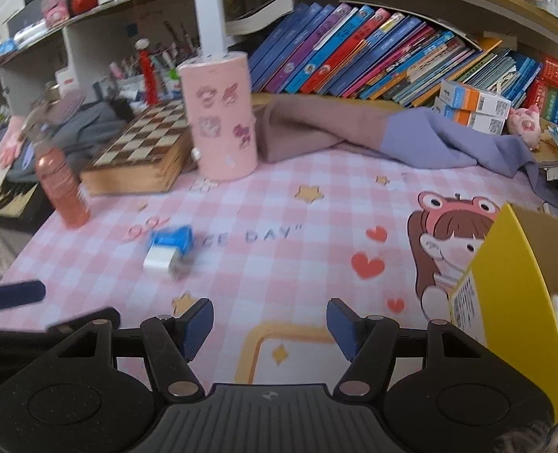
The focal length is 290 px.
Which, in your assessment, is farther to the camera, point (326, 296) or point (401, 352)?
point (326, 296)

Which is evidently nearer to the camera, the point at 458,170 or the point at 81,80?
the point at 458,170

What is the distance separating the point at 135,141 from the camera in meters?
0.409

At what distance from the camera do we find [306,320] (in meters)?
0.239

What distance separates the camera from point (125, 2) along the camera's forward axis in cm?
50.7

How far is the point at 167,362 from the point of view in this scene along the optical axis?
0.206 feet

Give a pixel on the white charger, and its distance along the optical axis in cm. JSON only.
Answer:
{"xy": [160, 263], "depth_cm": 25.5}

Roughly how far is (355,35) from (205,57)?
0.982 feet

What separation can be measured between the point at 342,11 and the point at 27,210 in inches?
25.88

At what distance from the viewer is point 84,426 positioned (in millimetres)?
36

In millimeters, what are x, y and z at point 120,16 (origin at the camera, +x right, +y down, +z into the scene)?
(-464, -637, 603)

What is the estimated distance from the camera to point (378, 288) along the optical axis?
260mm

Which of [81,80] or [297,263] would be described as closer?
[297,263]

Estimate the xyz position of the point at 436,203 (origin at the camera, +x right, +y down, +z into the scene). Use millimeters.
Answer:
(212, -33, 352)

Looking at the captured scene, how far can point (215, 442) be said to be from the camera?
4.0 centimetres

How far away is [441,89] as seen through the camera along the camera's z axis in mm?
444

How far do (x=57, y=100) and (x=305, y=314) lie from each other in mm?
993

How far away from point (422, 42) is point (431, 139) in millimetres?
203
